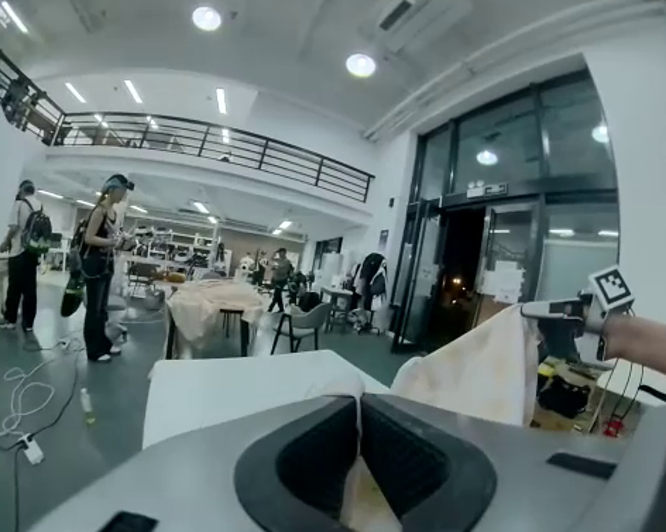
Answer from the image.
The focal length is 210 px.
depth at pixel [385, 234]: 14.3 ft
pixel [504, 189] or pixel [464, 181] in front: pixel [504, 189]
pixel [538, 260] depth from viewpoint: 6.0 ft
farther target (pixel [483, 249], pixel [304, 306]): pixel [304, 306]
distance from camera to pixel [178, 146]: 12.1 ft
